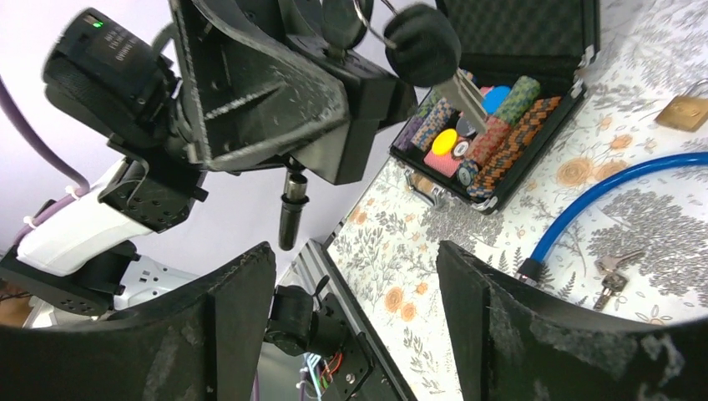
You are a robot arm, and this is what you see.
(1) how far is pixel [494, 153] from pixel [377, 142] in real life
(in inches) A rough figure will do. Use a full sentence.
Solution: Between pixel [377, 142] and pixel [494, 153], the distance is 16 in.
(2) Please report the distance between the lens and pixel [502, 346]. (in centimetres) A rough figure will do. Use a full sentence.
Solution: The estimated depth of pixel [502, 346] from the camera is 8 cm.
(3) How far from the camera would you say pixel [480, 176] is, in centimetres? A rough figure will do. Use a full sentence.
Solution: From the lens, pixel [480, 176] is about 49 cm away.
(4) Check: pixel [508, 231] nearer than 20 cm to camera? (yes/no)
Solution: no
